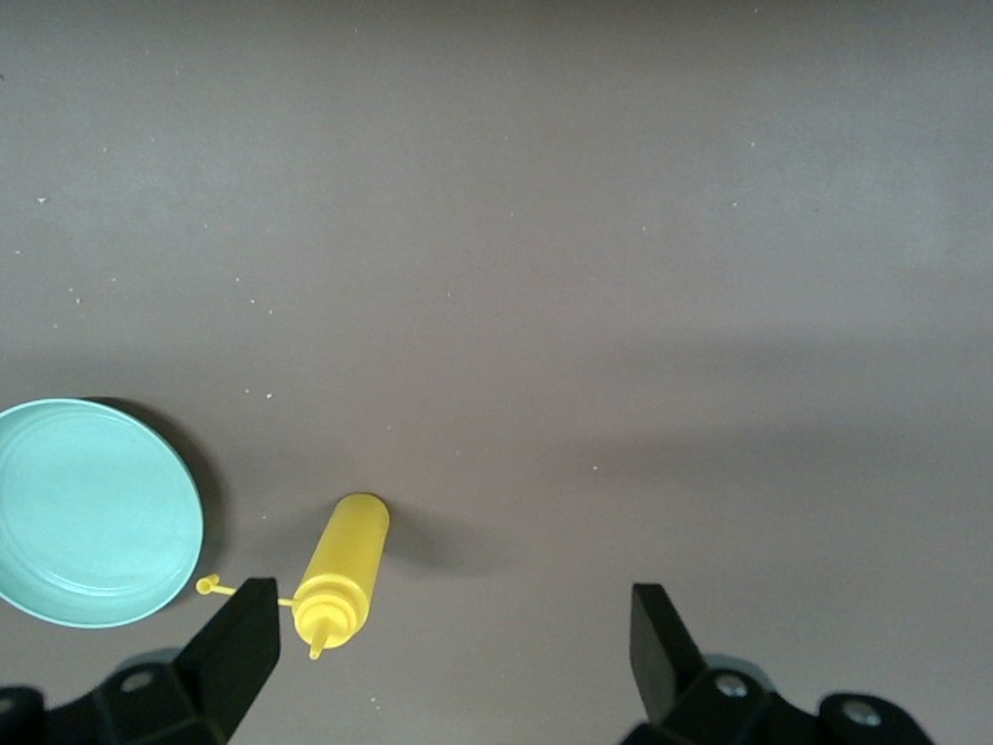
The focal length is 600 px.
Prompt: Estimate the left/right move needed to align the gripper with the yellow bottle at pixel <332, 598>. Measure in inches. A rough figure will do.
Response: Maybe 4 inches left.

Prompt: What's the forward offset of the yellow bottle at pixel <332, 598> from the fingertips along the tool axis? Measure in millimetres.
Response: Looks like 192 millimetres.

